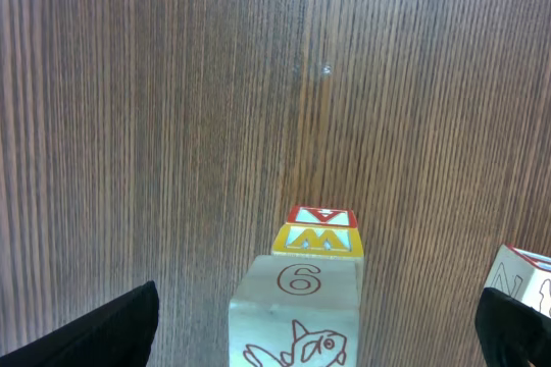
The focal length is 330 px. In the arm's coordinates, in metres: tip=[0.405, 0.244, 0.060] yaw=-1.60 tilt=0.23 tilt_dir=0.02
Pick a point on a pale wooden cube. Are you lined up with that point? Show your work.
Pale wooden cube: at (294, 304)
Where the gripper would land: (316, 303)
Error right in the picture ≈ -0.004 m
Error up in the picture ≈ 0.009 m
Picture right, in the arm's axes = (cos(yaw), sin(yaw)) = (cos(-1.60), sin(-1.60)) = (-0.029, -1.000)
Picture up, in the arm's axes = (-sin(yaw), cos(yaw)) = (1.000, -0.029)
Move = error right × picture right + error up × picture up = -0.004 × (-0.029, -1.000) + 0.009 × (1.000, -0.029) = (0.009, 0.004) m
Goal = tip + move = (0.405, 0.244) + (0.009, 0.004) = (0.414, 0.248) m
Distance to move = √(0.009² + 0.004²) = 0.010 m
Lined up (within 0.02 m)? 0.010 < 0.02, so yes
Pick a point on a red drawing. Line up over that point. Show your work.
Red drawing: at (298, 283)
Where the gripper would land: (316, 303)
Error right in the picture ≈ -0.004 m
Error up in the picture ≈ 0.010 m
Picture right, in the arm's axes = (cos(yaw), sin(yaw)) = (cos(-1.60), sin(-1.60)) = (-0.029, -1.000)
Picture up, in the arm's axes = (-sin(yaw), cos(yaw)) = (1.000, -0.029)
Move = error right × picture right + error up × picture up = -0.004 × (-0.029, -1.000) + 0.010 × (1.000, -0.029) = (0.010, 0.004) m
Goal = tip + move = (0.405, 0.244) + (0.010, 0.004) = (0.415, 0.248) m
Distance to move = √(0.010² + 0.004²) = 0.011 m
Lined up before moving (within 0.02 m)? 0.011 < 0.02, so yes
